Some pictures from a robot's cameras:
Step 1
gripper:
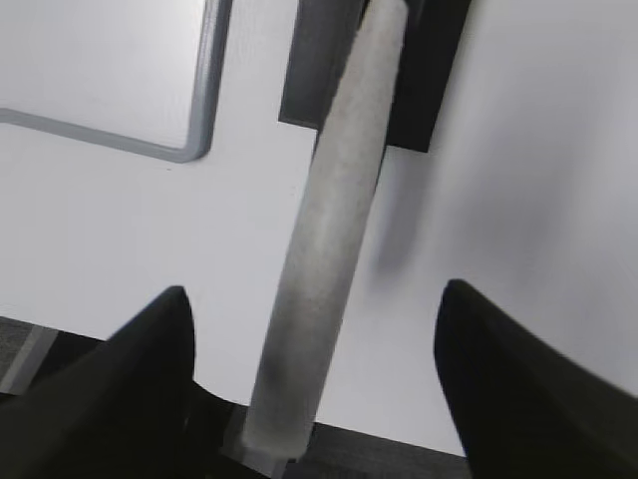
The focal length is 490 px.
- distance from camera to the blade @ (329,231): 11.6 centimeters
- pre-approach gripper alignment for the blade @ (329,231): right: 0.3 centimeters, then up: 2.3 centimeters
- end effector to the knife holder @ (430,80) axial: 14.0 centimeters
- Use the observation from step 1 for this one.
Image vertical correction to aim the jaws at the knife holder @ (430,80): up
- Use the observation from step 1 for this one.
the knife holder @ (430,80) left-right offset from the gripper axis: right: 5.7 centimeters
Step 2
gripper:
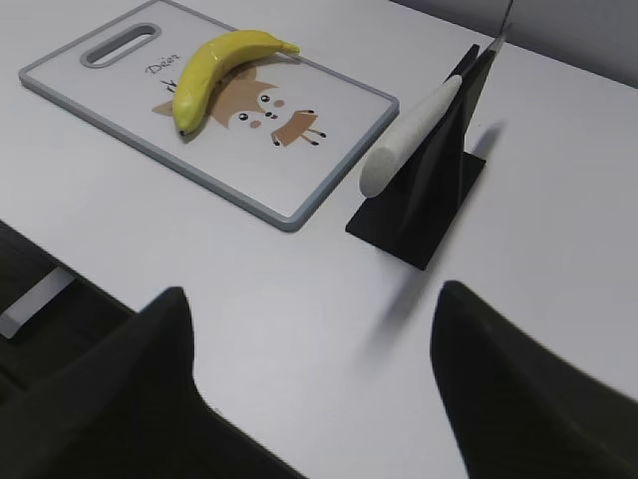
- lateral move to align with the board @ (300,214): left: 0.9 centimeters
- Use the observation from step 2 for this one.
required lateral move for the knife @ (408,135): right
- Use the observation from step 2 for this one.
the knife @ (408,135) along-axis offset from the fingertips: 19.5 centimeters
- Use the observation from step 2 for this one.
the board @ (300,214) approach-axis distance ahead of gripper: 29.7 centimeters
